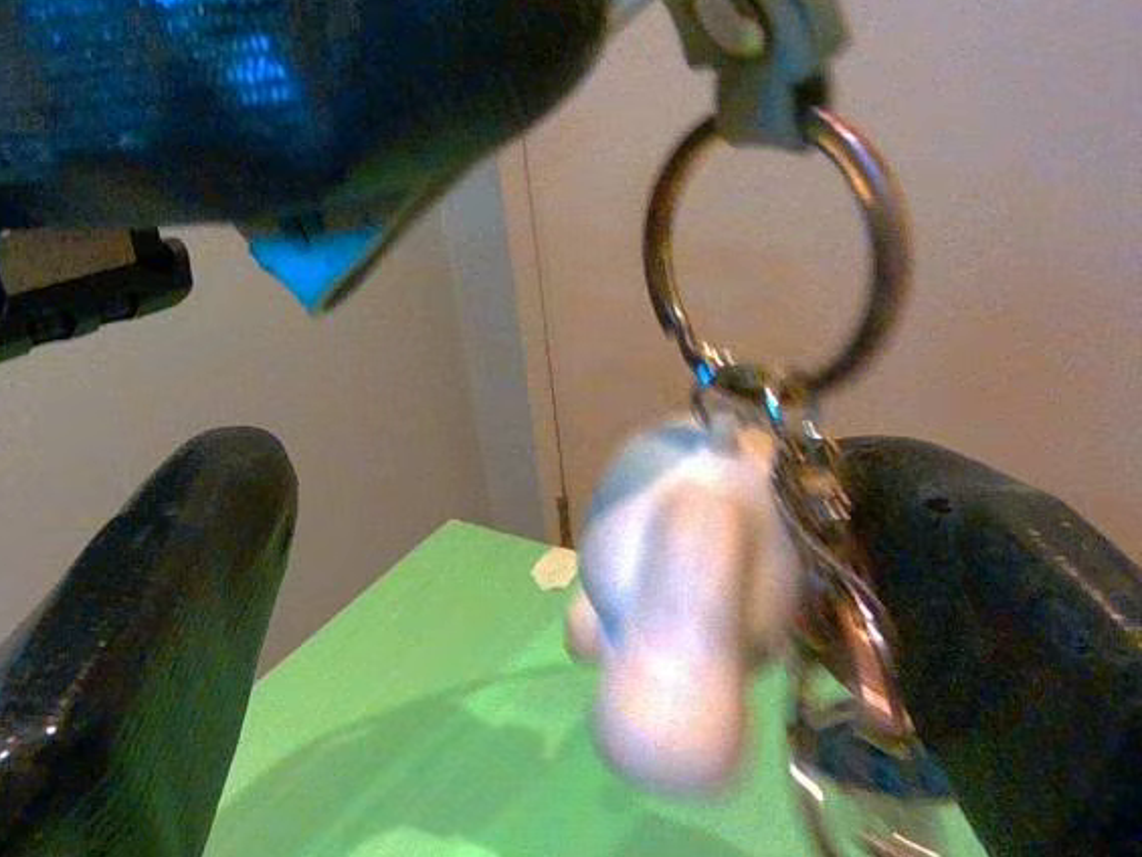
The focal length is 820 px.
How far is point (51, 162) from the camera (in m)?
0.069
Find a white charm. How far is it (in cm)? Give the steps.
Location: (690, 566)
Endpoints: (637, 779), (727, 417)
Size in pixels = √((727 − 637)² + (779 − 417)²) = 373 px
Actual size ≈ 4.3 cm
Depth = focal length × actual size / size in pixels = 820 × 4.3 / 373 = 9.5 cm
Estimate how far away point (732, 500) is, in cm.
9.2
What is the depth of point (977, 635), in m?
0.072
